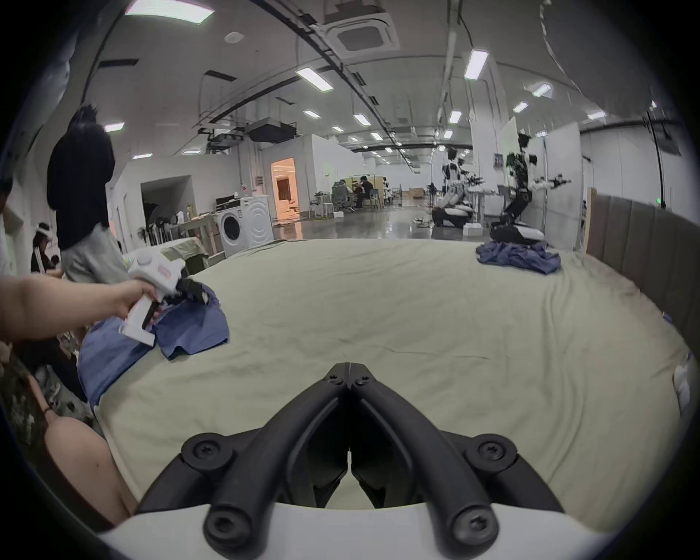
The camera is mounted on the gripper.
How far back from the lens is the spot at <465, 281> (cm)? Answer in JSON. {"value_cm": 50.4}
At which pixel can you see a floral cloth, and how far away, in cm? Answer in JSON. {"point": null, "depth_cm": null}
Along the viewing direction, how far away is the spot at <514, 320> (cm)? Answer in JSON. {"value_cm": 32.1}
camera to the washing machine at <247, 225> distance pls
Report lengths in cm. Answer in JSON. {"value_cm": 250.0}
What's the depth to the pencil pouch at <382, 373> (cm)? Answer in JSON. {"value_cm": null}
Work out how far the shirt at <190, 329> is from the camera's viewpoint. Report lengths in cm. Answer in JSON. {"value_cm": 34.2}
